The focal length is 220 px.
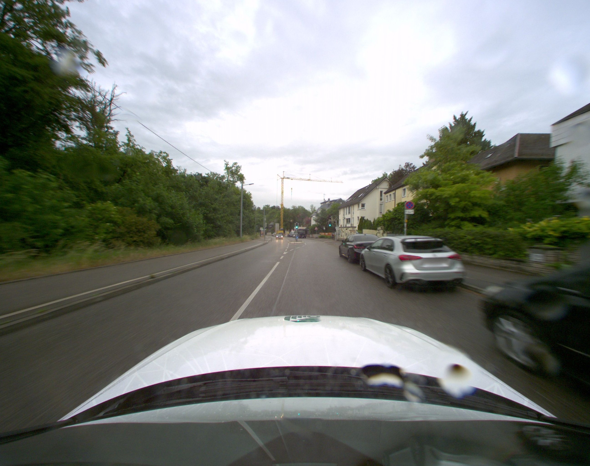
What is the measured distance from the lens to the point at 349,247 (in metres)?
10.4

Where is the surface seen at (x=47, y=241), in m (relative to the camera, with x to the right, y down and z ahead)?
(-9.89, 0.37, 8.69)

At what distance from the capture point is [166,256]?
40.9ft

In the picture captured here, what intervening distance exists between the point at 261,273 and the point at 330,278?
2593 mm

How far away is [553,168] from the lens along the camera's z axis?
8846 millimetres

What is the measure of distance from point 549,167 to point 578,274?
10795 mm

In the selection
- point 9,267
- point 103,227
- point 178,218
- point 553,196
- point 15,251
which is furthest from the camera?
point 178,218

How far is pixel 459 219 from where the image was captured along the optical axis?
1383cm

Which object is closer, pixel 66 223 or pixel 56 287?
pixel 56 287

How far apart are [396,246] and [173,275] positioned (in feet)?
24.9

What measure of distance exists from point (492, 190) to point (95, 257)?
18.2 meters

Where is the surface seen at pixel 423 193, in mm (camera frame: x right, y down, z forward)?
(7659, -2318, 13566)

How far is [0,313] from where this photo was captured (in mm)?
3930

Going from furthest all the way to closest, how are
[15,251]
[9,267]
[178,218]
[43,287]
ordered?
[178,218] → [15,251] → [9,267] → [43,287]

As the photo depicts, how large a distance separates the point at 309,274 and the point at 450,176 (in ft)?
37.4

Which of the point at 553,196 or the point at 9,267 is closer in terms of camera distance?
the point at 9,267

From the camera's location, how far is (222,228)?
29315 mm

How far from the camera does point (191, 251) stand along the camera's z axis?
15553 mm

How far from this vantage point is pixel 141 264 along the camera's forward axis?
949cm

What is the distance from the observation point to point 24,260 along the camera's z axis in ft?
22.2

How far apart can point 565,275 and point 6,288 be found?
10054 millimetres

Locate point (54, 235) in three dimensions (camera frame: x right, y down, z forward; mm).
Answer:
(-9593, 150, 8653)

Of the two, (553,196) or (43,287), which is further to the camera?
(553,196)
